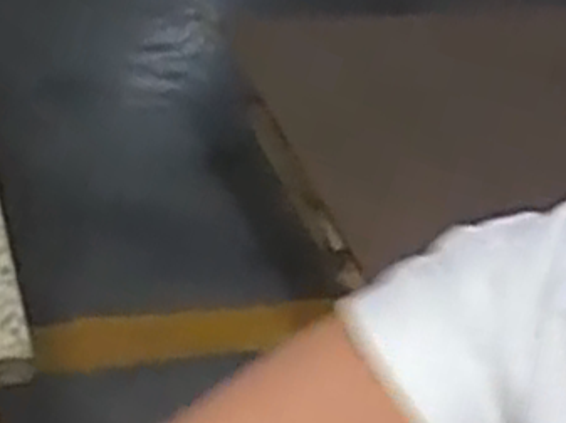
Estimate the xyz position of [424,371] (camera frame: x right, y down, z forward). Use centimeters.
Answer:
(3.6, 4.2, 32.9)

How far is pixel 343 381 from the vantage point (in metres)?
0.336

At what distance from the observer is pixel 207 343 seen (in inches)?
82.20

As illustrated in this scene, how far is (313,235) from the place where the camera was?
2.346 m

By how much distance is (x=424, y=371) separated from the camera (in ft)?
1.080

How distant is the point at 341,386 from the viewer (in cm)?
33.5

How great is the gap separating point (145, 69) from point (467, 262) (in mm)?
2633

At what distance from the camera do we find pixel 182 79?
2.913m

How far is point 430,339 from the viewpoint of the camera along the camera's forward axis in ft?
1.097

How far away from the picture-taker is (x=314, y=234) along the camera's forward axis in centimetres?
234.0

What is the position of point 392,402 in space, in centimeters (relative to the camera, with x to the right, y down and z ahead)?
(2.8, 5.0, 33.0)

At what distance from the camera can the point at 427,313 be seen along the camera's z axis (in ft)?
1.126

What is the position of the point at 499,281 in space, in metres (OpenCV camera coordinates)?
(0.057, 0.018, 0.337)
